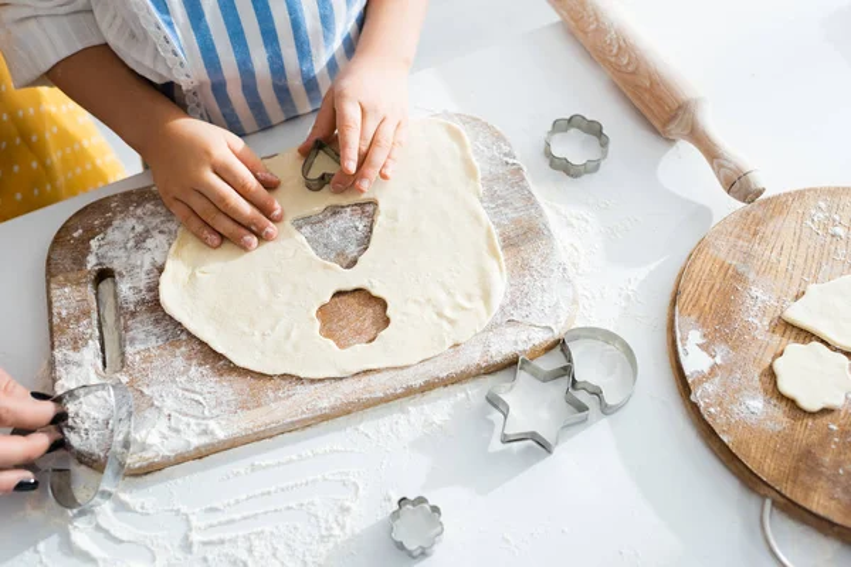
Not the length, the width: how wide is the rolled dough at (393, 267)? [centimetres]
25.2

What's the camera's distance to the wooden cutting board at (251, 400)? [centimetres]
90.1

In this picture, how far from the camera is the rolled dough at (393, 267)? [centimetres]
95.3

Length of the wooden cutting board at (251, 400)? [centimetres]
39.8

